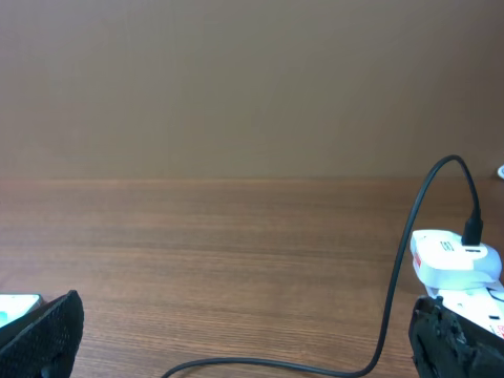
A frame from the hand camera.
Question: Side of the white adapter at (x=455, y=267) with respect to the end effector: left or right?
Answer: right

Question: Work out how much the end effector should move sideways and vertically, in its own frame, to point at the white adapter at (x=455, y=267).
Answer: Move the gripper 18.4 centimetres right and 11.8 centimetres down.

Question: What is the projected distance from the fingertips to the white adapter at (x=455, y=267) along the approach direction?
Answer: 17.4 centimetres from the fingertips.

